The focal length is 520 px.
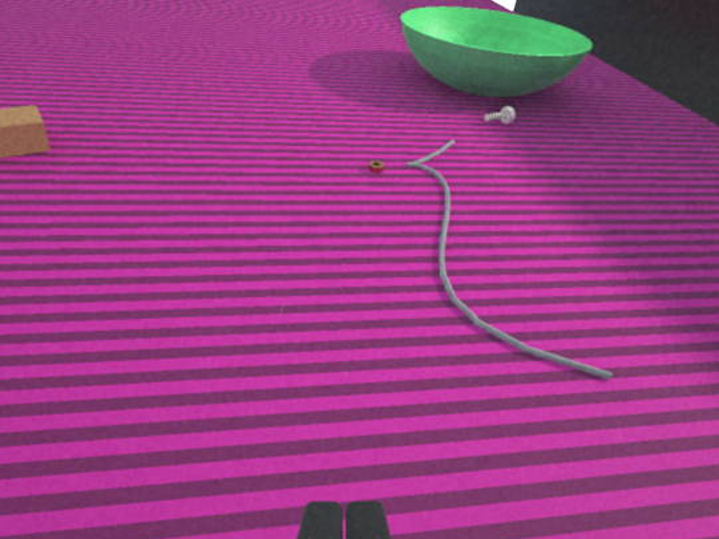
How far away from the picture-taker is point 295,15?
74.9 centimetres

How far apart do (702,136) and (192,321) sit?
507mm

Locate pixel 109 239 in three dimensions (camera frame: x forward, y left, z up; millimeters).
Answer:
(282, 135, 16)

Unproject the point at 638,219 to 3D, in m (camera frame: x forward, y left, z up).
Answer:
(0.358, -0.189, 0.034)

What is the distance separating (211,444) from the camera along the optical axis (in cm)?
19.1

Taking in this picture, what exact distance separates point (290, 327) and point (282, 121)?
0.805 ft

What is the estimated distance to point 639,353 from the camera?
0.253 m

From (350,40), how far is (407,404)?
0.570 m

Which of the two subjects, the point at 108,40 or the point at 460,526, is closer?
the point at 460,526

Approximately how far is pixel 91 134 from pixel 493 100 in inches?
14.68

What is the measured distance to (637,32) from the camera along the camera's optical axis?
0.900 m

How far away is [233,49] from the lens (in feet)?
1.914

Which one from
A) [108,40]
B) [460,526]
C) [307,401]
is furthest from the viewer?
[108,40]

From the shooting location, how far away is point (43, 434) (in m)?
0.187

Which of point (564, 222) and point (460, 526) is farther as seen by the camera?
point (564, 222)

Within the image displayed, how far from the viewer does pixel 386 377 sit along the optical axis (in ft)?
0.737

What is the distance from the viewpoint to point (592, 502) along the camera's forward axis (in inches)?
7.44
